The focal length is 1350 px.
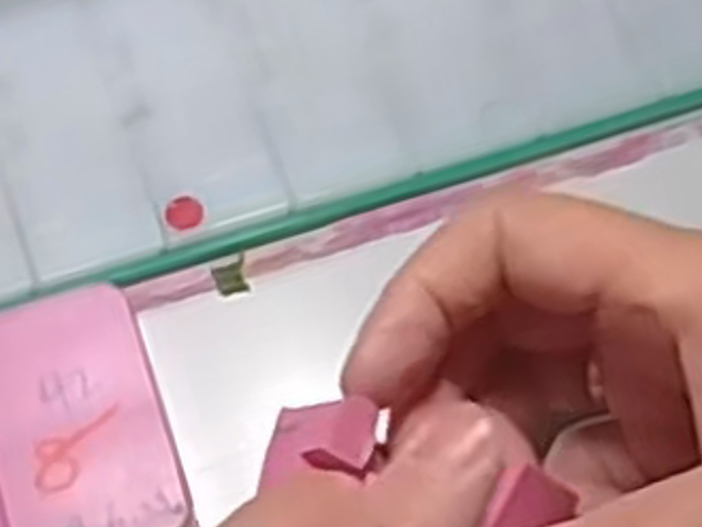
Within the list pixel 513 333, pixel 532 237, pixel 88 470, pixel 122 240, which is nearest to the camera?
pixel 532 237

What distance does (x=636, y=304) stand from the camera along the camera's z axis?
0.784ft

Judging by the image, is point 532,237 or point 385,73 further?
point 385,73

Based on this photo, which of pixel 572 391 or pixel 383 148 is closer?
pixel 572 391

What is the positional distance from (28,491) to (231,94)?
136mm

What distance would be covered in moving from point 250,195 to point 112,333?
0.217 feet

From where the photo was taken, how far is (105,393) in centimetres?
33.5

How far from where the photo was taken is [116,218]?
379 millimetres

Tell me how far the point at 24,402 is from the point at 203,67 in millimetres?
121

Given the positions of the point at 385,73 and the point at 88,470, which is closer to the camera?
the point at 88,470

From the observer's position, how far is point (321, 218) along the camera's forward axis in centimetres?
38.8

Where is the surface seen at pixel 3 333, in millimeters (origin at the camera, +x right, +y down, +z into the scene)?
(-89, 18, 339)

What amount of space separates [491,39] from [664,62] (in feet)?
0.167

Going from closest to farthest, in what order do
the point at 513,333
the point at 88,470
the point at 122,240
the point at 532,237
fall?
1. the point at 532,237
2. the point at 513,333
3. the point at 88,470
4. the point at 122,240

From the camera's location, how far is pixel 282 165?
1.275 ft

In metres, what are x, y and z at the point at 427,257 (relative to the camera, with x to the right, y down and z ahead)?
(0.014, -0.001, 0.257)

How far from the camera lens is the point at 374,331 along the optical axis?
25.3cm

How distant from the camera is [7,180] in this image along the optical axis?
38.2cm

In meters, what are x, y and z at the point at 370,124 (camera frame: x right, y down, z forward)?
(0.005, -0.040, 0.397)

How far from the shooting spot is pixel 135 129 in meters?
0.391

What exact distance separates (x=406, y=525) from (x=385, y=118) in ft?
0.735

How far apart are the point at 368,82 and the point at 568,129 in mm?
60

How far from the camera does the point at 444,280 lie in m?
0.256
